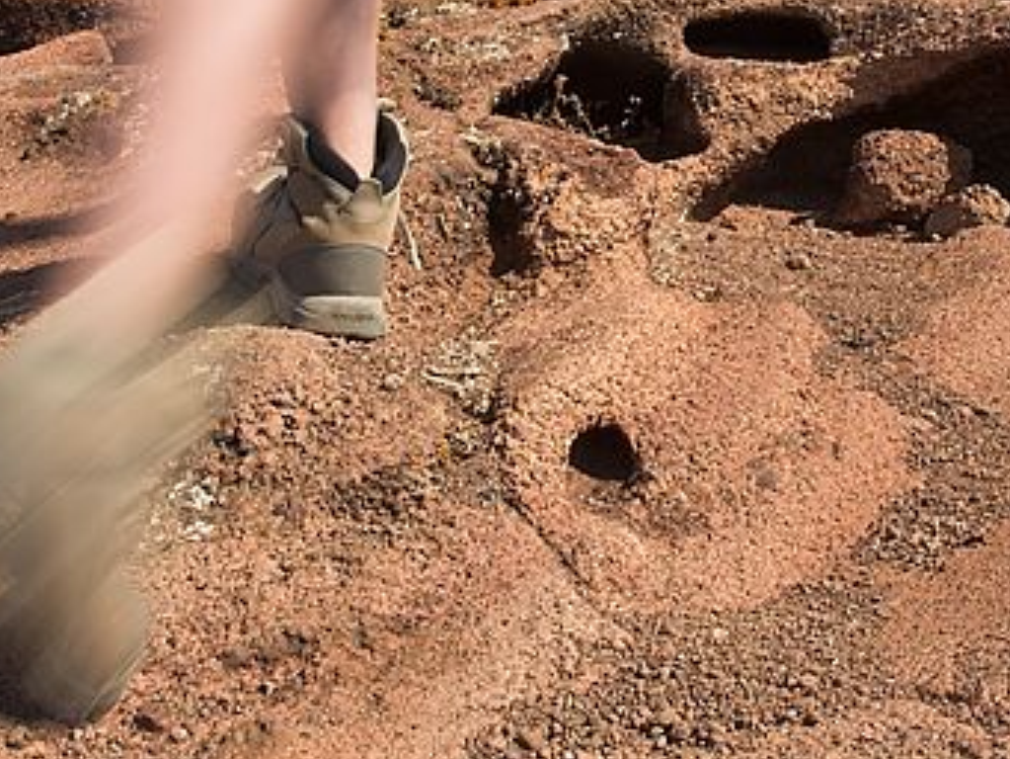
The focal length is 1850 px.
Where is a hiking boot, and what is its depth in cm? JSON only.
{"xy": [324, 229], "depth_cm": 113.5}
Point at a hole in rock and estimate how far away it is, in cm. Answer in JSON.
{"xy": [952, 108], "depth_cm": 177.6}
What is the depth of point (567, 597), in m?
1.018
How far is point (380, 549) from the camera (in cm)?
103.7
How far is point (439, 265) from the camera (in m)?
1.400
